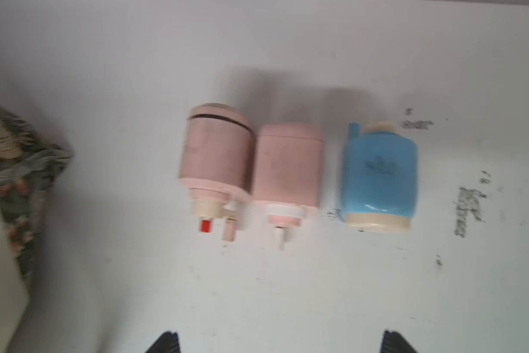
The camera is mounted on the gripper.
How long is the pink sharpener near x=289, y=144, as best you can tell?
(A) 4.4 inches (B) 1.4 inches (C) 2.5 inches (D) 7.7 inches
(A) 4.4 inches
